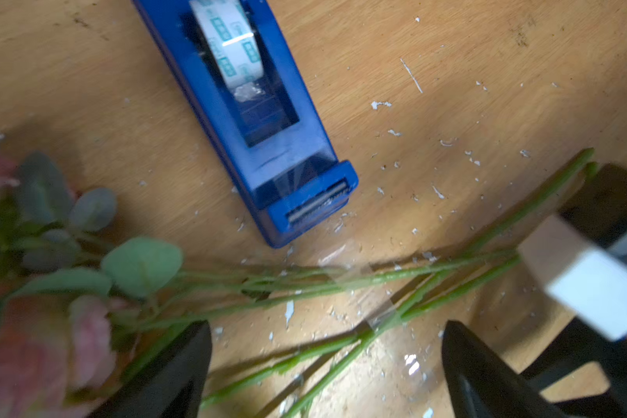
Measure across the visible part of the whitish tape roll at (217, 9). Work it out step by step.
Physical size ≈ 1.9 cm
Edge pixels: (209, 47), (250, 29)
Size in pixels = sqrt((250 - 209)^2 + (47 - 29)^2) = 45 px
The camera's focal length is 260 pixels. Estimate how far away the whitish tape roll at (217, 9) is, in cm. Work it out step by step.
Distance = focal length * physical size / size in pixels = 260 * 1.9 / 45 = 11.0 cm
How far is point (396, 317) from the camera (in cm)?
18.1
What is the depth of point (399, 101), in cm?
20.7
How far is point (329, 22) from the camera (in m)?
0.206
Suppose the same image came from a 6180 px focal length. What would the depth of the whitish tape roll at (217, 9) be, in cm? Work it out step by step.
Distance = focal length * physical size / size in pixels = 6180 * 1.9 / 45 = 260.9 cm
